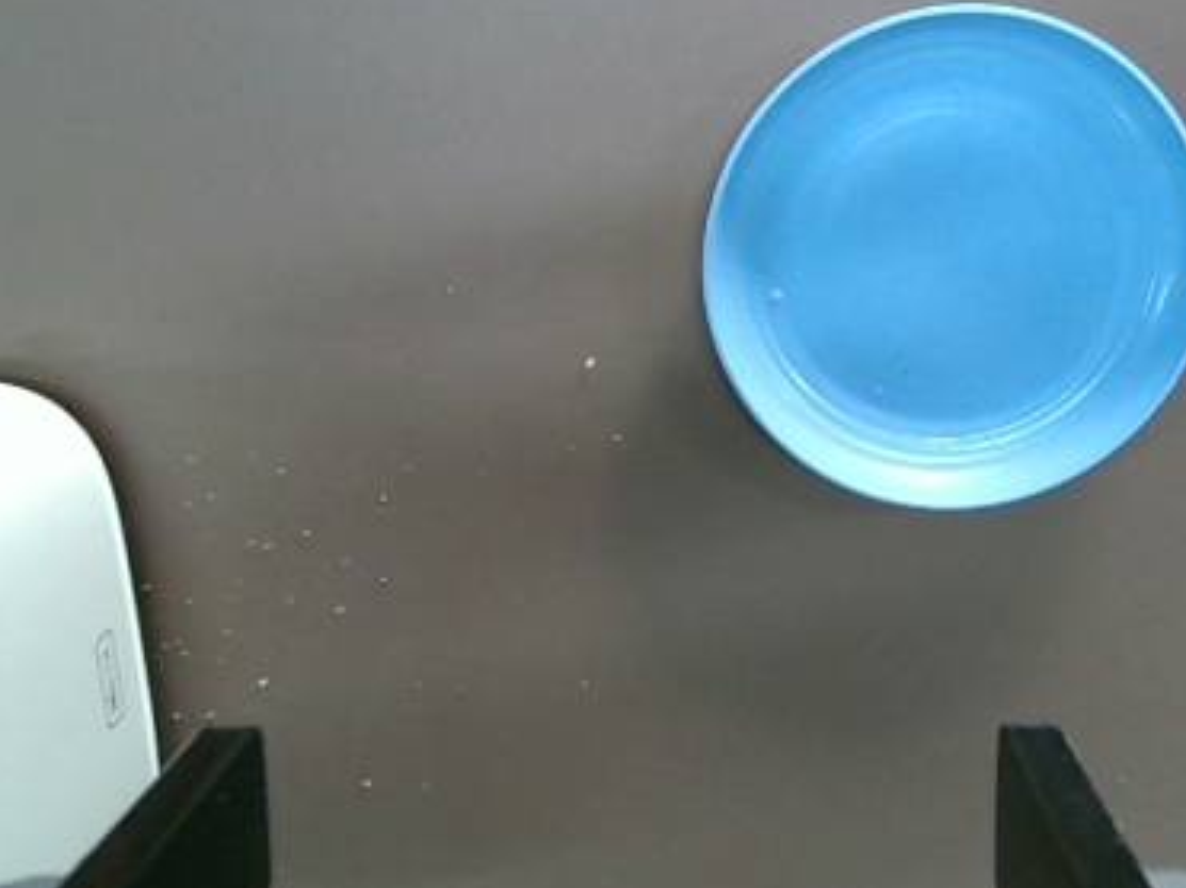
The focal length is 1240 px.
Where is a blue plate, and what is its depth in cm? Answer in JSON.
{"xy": [963, 225], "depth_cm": 49.3}
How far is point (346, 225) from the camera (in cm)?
48.9
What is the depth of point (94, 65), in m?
0.473
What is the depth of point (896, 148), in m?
0.485
